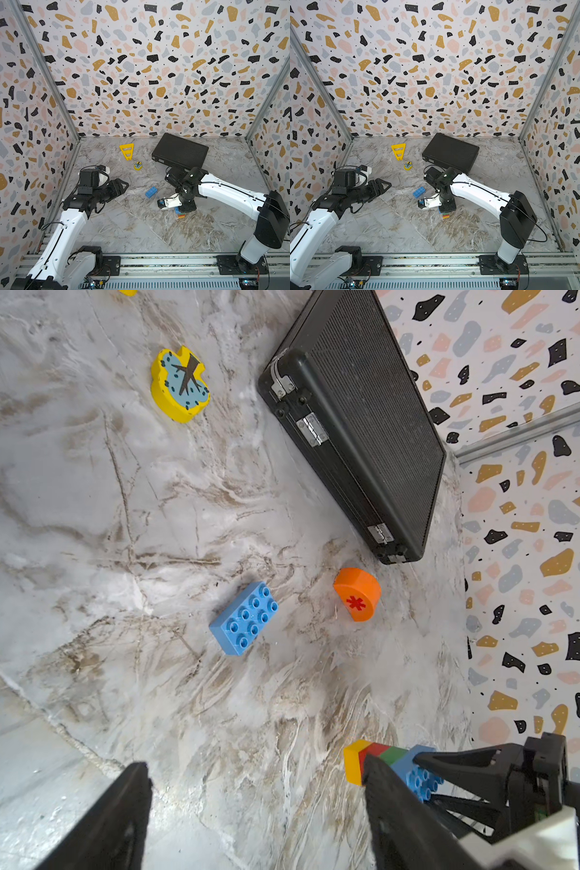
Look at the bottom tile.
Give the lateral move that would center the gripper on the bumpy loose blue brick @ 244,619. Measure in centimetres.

1.1 centimetres left

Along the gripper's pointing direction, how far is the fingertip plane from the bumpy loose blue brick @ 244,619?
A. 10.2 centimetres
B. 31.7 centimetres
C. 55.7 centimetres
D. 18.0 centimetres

D

